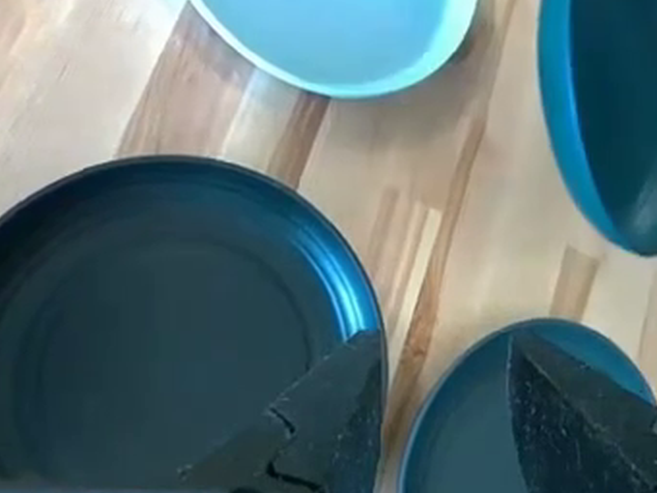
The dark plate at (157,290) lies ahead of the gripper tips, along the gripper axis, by 17.4 centimetres.
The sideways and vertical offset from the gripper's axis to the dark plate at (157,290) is 12.4 centimetres to the left and 6.3 centimetres down.
